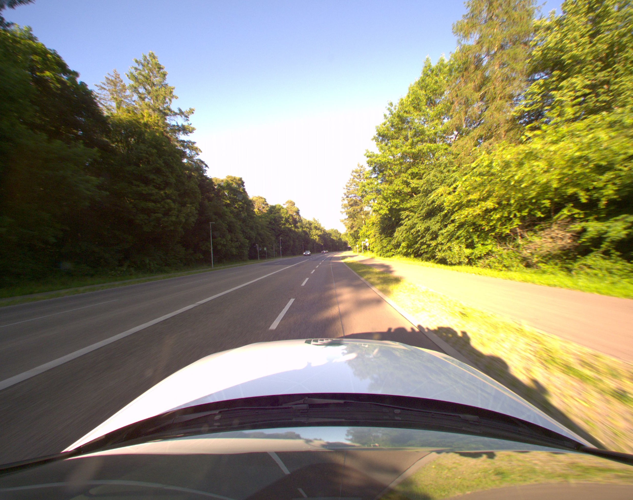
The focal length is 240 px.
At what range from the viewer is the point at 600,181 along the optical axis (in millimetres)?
9446

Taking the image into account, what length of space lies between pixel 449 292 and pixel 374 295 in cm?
247

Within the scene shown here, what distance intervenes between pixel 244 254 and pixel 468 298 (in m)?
38.0

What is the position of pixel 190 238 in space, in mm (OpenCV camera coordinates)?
(-16609, -1231, 30082)

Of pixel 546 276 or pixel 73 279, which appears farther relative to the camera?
pixel 73 279

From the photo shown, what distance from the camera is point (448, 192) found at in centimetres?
1703

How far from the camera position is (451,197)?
13.7 meters

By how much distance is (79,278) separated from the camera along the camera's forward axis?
50.2 feet

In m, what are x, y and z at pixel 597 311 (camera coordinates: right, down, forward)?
(5.99, 1.35, 5.13)

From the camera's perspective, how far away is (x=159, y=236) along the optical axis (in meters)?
22.3

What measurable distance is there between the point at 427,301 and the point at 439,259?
1398cm

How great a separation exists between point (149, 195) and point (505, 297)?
2276cm

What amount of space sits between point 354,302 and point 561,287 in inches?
271

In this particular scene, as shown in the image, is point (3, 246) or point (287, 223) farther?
point (287, 223)

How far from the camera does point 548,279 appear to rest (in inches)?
340

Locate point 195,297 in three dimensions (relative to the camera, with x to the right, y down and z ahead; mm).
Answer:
(-4469, 1710, 8423)

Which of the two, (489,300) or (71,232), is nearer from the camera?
(489,300)

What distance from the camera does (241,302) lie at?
7.42m

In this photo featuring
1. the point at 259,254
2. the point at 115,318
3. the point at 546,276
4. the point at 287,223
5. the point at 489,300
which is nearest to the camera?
the point at 115,318

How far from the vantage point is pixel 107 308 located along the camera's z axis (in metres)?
7.05

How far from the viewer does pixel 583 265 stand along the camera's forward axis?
29.4 feet

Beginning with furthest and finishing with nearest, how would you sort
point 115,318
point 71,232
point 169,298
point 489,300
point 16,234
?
point 71,232 → point 16,234 → point 169,298 → point 489,300 → point 115,318

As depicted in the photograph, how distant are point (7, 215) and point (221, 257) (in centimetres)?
2530
